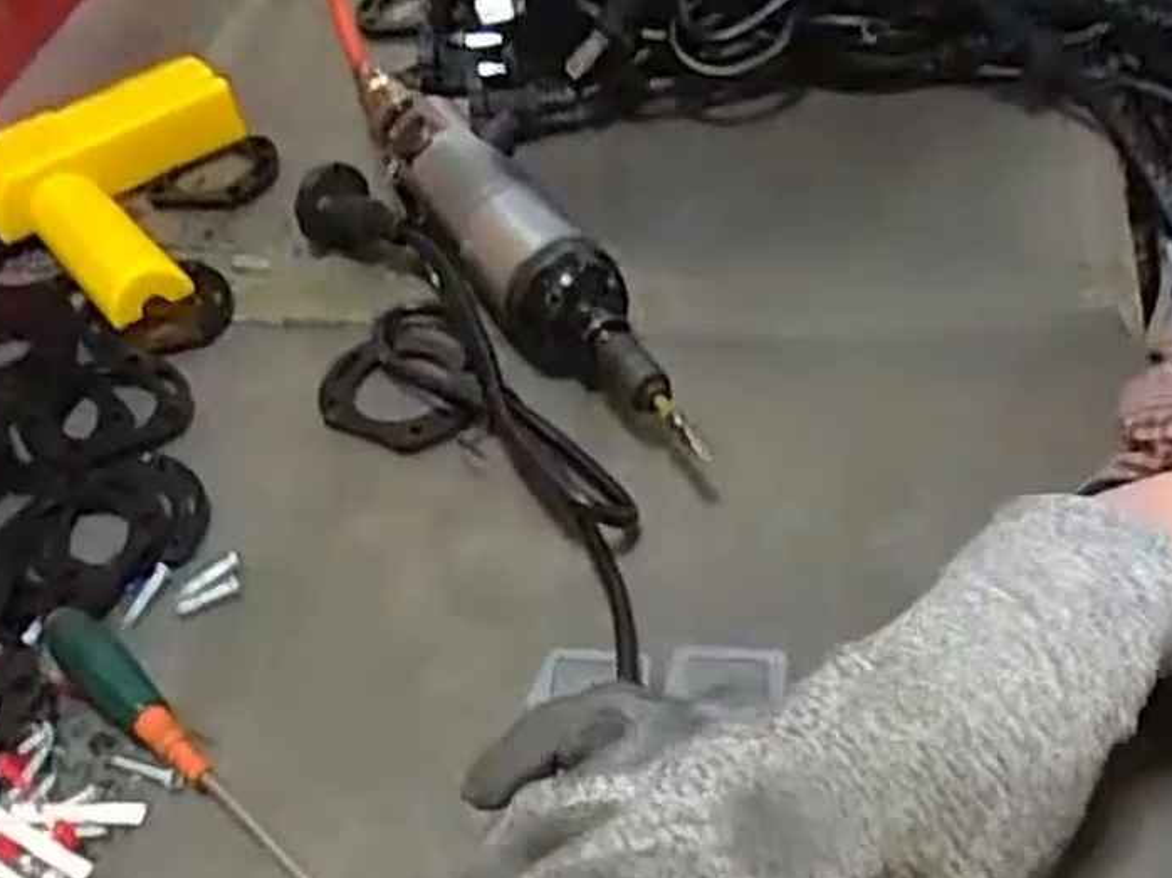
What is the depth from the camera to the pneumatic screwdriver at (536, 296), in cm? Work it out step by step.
Opposite edges: (366, 109), (706, 451)
True size parallel to the image plane ≈ 17.9 cm
Apparent size = sqrt((706 - 366)^2 + (451 - 109)^2) = 482 px
Focal length ≈ 1270 px
Distance = focal length * true size / apparent size = 1270 * 17.9 / 482 = 47.2 cm
